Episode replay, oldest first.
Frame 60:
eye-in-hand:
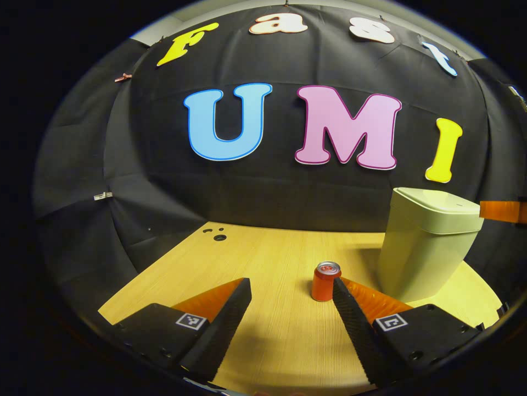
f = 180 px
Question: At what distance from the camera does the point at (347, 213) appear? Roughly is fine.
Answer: Approx. 60 cm.

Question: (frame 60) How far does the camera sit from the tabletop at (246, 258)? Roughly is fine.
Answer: Approx. 55 cm.

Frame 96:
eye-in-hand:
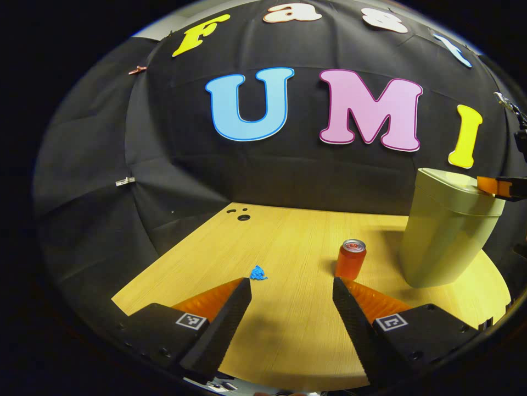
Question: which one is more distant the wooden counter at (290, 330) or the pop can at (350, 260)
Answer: The pop can.

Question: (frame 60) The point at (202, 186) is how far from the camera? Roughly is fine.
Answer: Approx. 70 cm.

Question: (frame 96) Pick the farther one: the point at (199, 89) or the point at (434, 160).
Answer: The point at (199, 89).

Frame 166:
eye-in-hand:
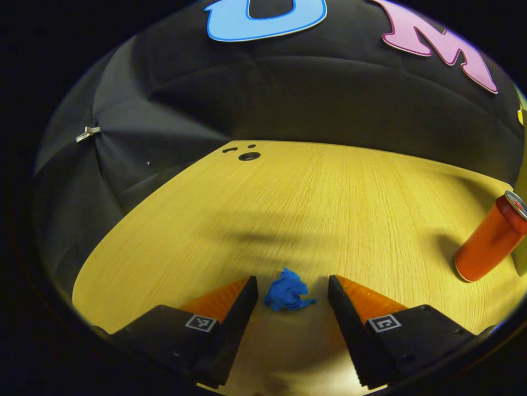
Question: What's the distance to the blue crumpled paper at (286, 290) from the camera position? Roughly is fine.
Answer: Approx. 13 cm.

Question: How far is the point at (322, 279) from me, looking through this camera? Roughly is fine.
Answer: Approx. 14 cm.

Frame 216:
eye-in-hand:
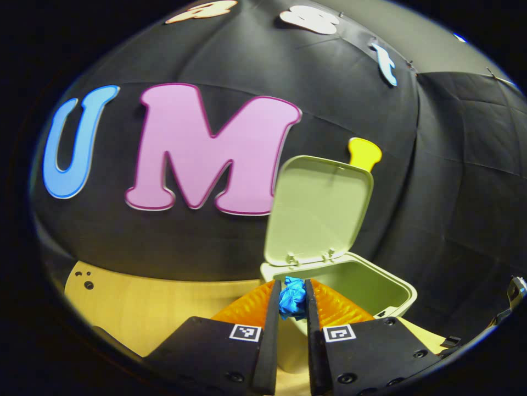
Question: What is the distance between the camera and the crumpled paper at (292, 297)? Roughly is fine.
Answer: Approx. 12 cm.

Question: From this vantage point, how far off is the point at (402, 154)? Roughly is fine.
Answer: Approx. 40 cm.

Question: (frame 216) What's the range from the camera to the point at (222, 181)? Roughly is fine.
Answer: Approx. 37 cm.

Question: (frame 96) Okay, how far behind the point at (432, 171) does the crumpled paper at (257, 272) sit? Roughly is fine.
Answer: Approx. 16 cm.

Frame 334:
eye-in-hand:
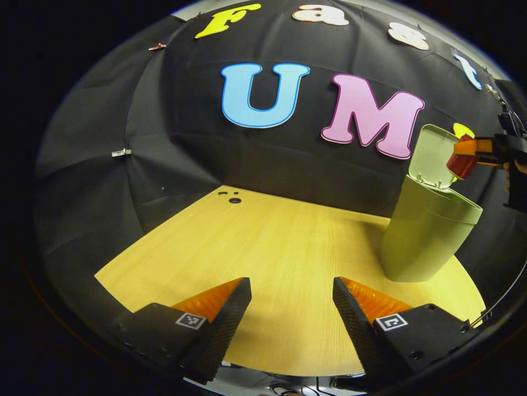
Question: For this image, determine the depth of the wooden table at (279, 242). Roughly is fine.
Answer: Approx. 52 cm.

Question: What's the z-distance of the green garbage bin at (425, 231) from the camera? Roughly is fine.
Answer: Approx. 24 cm.

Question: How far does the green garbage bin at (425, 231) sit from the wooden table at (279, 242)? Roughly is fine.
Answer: Approx. 40 cm.

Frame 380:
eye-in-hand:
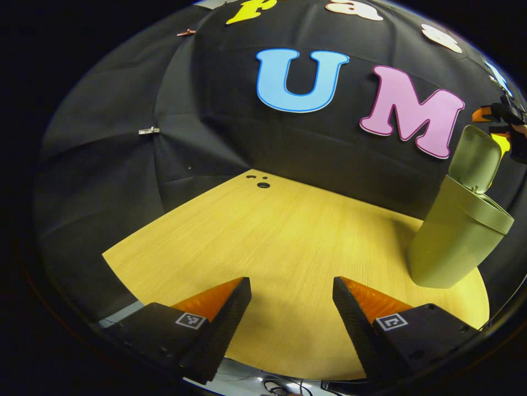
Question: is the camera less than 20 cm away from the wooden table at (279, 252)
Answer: No.

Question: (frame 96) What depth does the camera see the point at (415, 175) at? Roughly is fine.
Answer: Approx. 43 cm.

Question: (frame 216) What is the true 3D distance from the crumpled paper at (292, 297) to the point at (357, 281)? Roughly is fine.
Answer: Approx. 23 cm.

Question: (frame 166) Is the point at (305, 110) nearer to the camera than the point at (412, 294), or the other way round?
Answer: The point at (412, 294).

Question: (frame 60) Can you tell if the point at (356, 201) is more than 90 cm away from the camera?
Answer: No.

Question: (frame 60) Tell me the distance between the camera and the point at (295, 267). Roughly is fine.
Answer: Approx. 49 cm.

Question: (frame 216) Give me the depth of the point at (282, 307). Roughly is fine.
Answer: Approx. 11 cm.

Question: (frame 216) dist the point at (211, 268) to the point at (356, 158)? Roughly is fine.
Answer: Approx. 51 cm.

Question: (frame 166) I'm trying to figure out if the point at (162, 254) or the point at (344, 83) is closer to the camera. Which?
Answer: The point at (162, 254).

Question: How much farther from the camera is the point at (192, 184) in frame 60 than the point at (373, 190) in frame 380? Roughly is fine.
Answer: 12 cm.

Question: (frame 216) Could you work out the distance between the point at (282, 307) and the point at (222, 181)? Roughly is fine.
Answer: Approx. 31 cm.

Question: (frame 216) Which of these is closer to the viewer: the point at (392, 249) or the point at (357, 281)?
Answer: The point at (357, 281).

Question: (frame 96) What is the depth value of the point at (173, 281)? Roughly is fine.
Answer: Approx. 38 cm.

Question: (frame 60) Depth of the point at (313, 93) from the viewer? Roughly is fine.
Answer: Approx. 46 cm.

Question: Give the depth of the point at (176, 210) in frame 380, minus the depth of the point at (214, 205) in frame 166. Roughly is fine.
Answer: 25 cm.

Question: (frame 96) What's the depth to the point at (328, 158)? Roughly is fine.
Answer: Approx. 56 cm.

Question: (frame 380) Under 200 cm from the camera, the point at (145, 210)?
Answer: Yes.

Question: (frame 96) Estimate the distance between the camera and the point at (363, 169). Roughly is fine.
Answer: Approx. 53 cm.

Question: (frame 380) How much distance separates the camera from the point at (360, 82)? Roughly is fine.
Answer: Approx. 39 cm.

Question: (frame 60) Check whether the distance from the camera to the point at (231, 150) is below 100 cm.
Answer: Yes.

